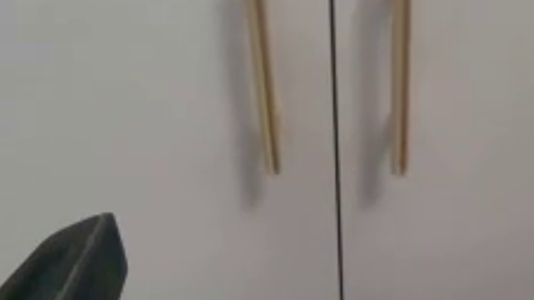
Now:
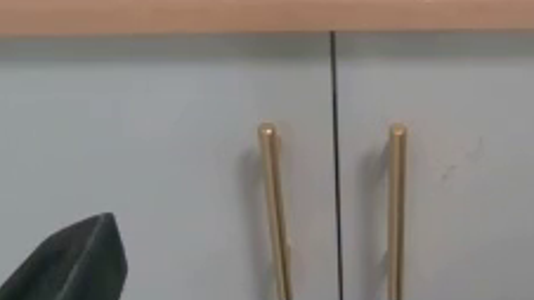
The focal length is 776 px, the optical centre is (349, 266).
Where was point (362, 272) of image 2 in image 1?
[361, 142]
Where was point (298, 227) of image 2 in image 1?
[289, 84]
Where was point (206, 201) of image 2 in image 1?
[184, 48]
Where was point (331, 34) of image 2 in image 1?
out of view
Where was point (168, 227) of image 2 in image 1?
[142, 83]
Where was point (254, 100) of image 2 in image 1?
out of view
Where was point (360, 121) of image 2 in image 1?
out of view
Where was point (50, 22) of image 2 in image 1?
out of view
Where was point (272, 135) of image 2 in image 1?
out of view
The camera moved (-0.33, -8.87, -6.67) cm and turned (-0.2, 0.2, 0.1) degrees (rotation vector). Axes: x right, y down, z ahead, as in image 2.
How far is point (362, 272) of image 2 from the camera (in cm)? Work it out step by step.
Match in image 1: (361, 142)
Lens distortion: small
With the camera's turn undone = (361, 142) rotated by (0.2, -0.2, -0.1) degrees = (358, 139)
Shift in y = 139 - 272 = -133 px
Pixels from centre = 139 - 266 = -127 px
Depth = (focal length * move down - pixels from centre * move ahead) / shift = (776 * (-8.87) - (-127) * (-6.67)) / (-133) = (-6883.12 - 847.09) / (-133) = -7730.21 / (-133) = 58.1 cm
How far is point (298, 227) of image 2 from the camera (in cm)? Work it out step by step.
Match in image 1: (289, 84)
Lens distortion: small
With the camera's turn undone = (289, 84) rotated by (0.2, -0.2, -0.1) degrees = (286, 81)
Shift in y = 81 - 227 = -146 px
Pixels from centre = 81 - 266 = -185 px
Depth = (focal length * move down - pixels from centre * move ahead) / shift = (776 * (-8.87) - (-185) * (-6.67)) / (-146) = (-6883.12 - 1233.95) / (-146) = -8117.07 / (-146) = 55.6 cm
